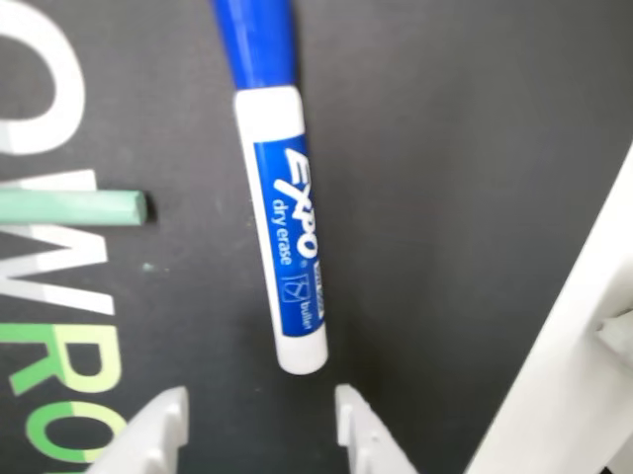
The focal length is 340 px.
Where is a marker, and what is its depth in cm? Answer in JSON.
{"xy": [255, 27], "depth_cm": 7.6}
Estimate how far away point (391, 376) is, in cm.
15.4
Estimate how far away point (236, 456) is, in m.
0.16
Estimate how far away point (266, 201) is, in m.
0.09
